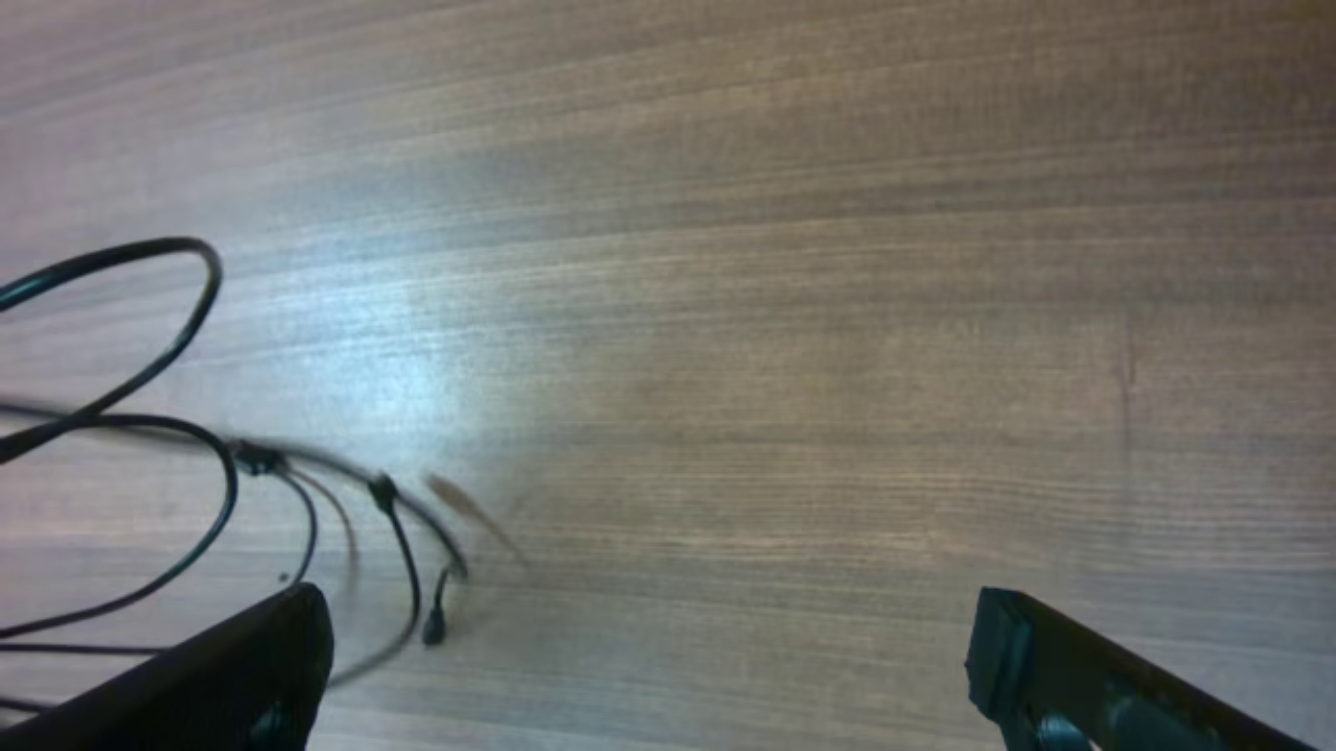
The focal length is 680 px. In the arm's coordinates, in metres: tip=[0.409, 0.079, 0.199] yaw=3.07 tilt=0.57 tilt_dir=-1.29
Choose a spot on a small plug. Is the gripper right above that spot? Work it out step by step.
Small plug: pixel (433, 628)
Where the gripper would land: (765, 502)
Offset right in the image ≈ -0.163 m
Offset up in the image ≈ -0.067 m
Image right, in the arm's axes = (cos(yaw), sin(yaw)) = (cos(3.07), sin(3.07)) = (-0.997, 0.072)
Image up, in the arm's axes = (-sin(yaw), cos(yaw)) = (-0.072, -0.997)
Move = offset right × image right + offset up × image up = -0.163 × (-0.997, 0.072) + (-0.067) × (-0.072, -0.997) = (0.167, 0.055) m
New position = tip + move = (0.409, 0.079) + (0.167, 0.055) = (0.576, 0.134) m
Length of the move = √(0.167² + 0.055²) = 0.176 m
Lined up (within 0.02 m)? 0.176 ≥ 0.02, so no
